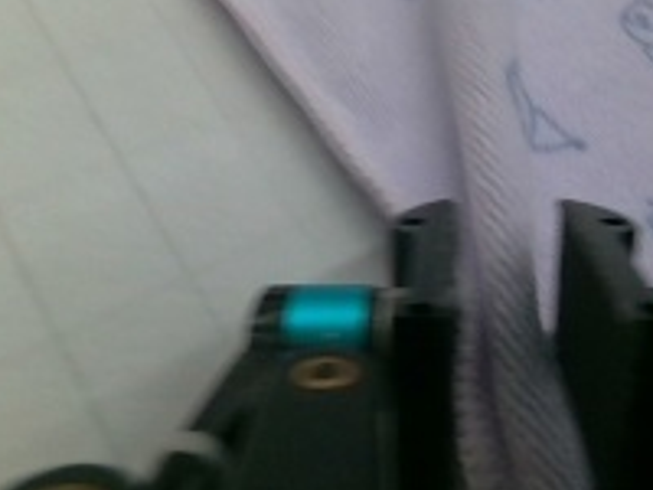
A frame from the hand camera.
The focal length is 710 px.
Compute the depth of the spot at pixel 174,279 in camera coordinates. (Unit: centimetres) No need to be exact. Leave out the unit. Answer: 11
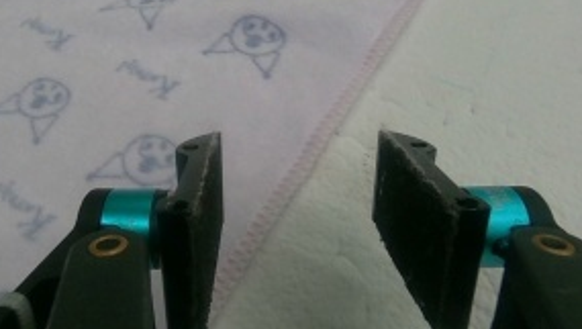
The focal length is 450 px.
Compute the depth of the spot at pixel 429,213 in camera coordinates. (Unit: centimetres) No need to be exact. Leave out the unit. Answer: 8
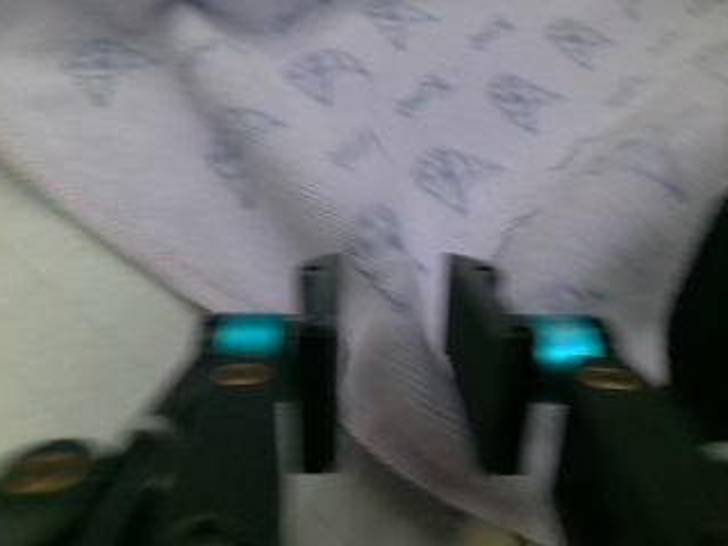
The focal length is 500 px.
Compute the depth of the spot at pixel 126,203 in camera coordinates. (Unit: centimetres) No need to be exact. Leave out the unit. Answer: 13
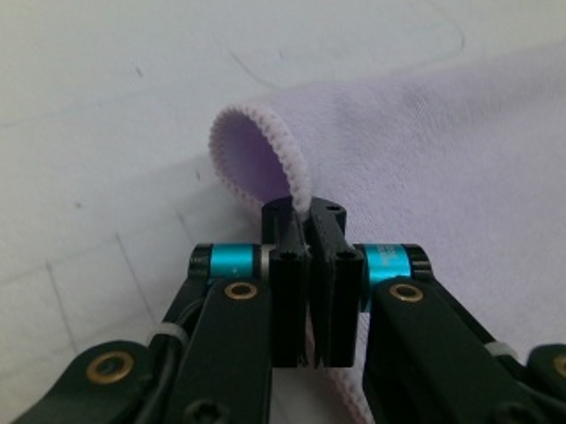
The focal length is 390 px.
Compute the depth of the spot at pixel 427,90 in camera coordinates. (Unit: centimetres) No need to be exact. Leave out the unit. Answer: 17
